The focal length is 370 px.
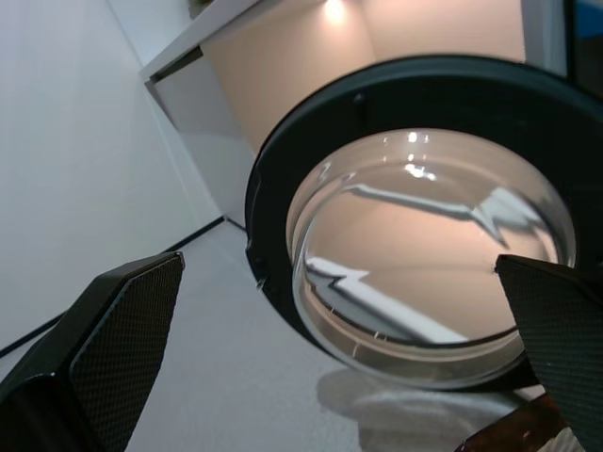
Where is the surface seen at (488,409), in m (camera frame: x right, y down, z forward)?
(0.324, 0.307, 0.624)

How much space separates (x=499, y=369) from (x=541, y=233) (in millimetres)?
135

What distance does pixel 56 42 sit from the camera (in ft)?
4.172

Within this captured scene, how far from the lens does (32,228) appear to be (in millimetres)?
1374

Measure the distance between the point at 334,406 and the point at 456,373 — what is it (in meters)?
0.421

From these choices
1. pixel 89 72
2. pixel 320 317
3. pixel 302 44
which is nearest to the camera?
pixel 320 317

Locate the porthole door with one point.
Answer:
(415, 246)

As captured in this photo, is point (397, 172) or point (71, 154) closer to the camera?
point (397, 172)

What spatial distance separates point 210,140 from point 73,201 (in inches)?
25.15

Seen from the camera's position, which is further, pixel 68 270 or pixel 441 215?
pixel 68 270

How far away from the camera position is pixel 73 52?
1306mm

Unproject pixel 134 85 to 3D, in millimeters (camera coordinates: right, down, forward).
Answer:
(-641, -565, 1431)

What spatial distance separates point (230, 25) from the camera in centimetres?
69.3

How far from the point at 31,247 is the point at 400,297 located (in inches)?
58.95

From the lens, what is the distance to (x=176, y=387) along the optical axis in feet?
3.091

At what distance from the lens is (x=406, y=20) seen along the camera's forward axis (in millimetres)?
913

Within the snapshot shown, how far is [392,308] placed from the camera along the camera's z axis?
411 mm

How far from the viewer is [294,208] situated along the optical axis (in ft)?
1.309
